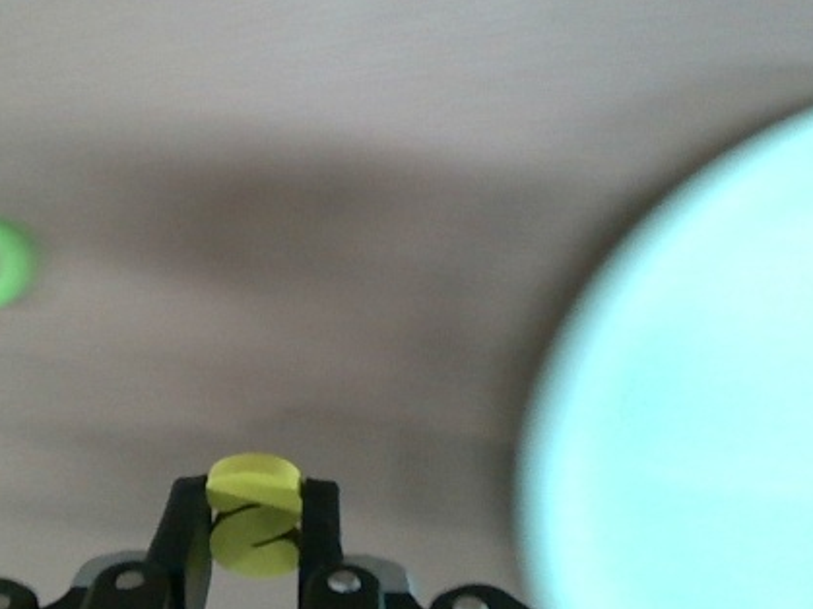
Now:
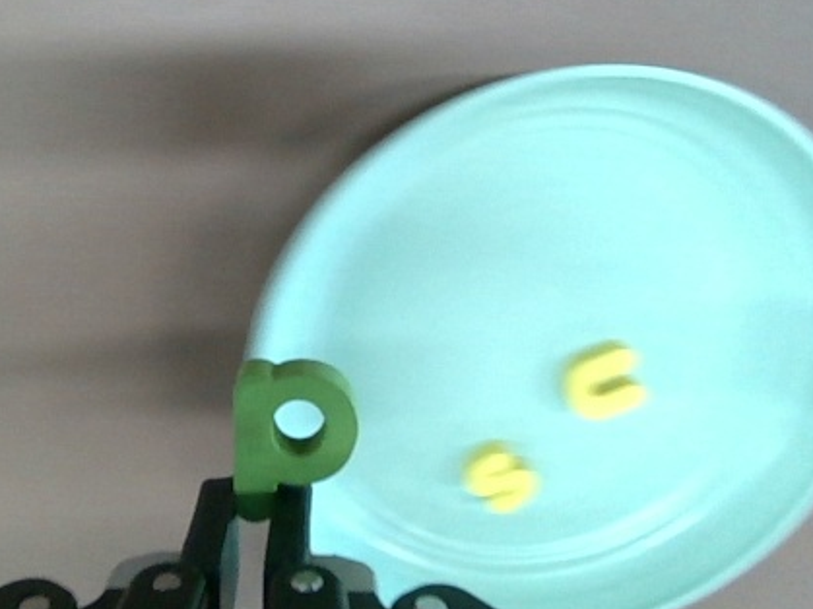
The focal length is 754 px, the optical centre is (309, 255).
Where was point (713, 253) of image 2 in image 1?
out of view
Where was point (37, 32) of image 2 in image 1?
out of view
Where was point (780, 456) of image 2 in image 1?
out of view
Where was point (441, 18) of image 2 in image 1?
out of view
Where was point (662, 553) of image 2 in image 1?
out of view
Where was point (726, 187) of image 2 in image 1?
out of view
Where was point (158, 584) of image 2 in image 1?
on the gripper
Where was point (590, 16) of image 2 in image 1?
out of view
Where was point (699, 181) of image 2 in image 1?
out of view
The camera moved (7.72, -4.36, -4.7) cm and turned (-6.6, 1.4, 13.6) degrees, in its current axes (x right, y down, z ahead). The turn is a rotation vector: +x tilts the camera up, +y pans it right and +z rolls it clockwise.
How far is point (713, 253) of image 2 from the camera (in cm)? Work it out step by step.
In image 1: out of view, so can't triangulate
Estimated depth ≈ 23.9 cm
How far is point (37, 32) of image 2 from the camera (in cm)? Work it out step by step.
In image 1: out of view, so can't triangulate
Estimated depth ≈ 21.4 cm
